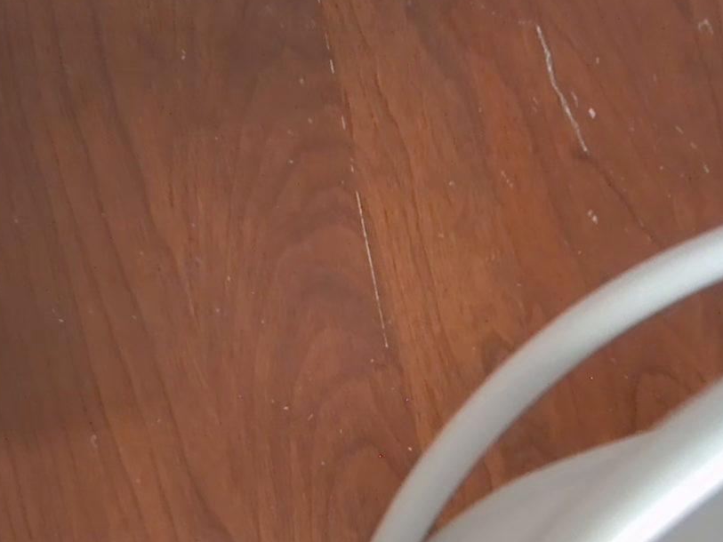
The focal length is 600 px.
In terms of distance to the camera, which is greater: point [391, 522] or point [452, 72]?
Point [452, 72].
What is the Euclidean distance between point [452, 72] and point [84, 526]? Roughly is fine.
20 cm.
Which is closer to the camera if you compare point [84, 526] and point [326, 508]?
Point [84, 526].
